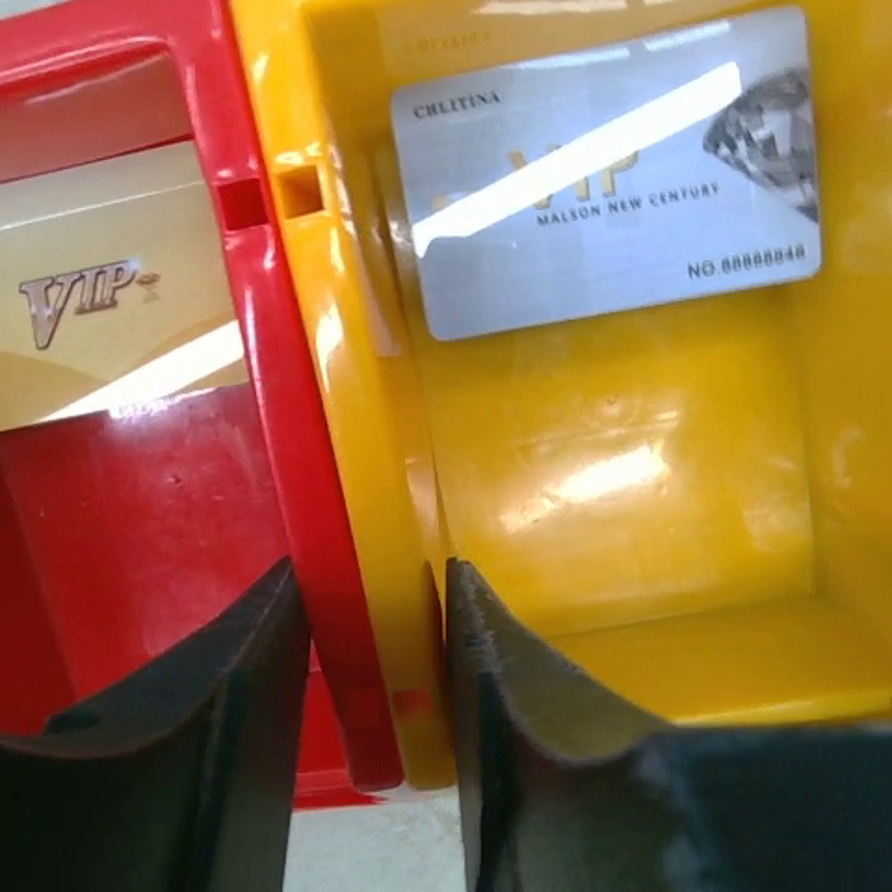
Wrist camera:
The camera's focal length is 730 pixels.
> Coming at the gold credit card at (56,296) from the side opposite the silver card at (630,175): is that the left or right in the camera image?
left
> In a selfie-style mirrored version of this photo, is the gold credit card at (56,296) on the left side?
no
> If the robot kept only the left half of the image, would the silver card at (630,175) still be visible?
no
